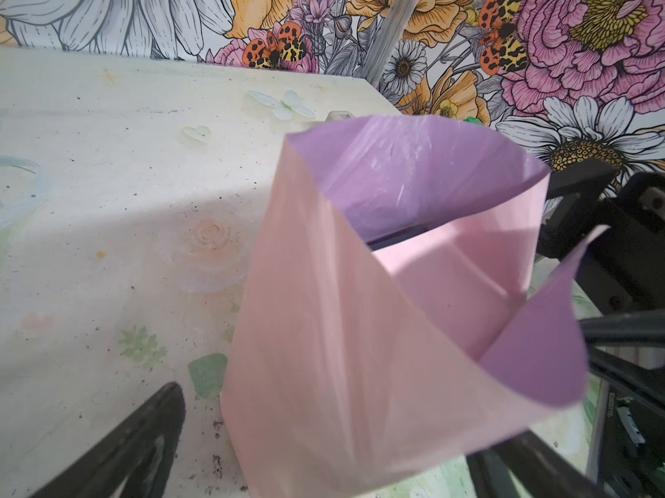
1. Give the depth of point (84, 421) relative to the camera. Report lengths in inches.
6.5in
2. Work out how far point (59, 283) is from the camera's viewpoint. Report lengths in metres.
0.199m
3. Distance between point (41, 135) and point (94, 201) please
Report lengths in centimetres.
9.7cm
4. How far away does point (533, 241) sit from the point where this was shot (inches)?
6.2in
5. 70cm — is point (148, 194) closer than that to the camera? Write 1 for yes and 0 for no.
1
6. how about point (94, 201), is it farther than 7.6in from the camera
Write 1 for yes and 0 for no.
1
